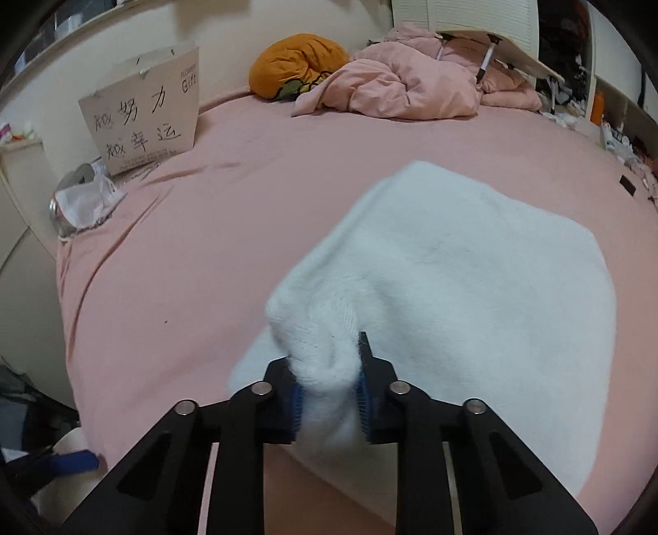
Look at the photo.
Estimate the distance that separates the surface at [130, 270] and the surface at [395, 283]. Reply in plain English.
Roughly 30.8 centimetres.

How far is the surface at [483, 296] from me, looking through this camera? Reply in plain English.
Its depth is about 13.8 centimetres.

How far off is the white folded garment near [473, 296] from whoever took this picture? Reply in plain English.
Somewhere near 13.8 centimetres.

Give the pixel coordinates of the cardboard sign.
[144, 111]

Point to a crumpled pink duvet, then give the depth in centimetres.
[403, 87], 45.7 centimetres

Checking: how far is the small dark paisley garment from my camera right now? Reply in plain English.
I can't spot any small dark paisley garment.

